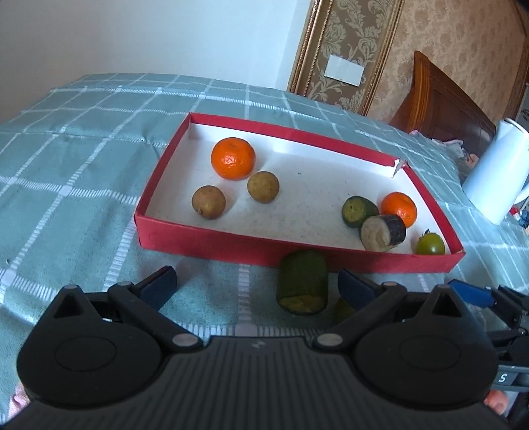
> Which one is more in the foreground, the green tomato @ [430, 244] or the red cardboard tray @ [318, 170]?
the green tomato
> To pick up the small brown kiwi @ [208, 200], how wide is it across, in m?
around 0.027 metres
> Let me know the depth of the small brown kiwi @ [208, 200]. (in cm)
around 18.6 centimetres
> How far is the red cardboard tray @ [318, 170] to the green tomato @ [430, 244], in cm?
around 16.2 centimetres
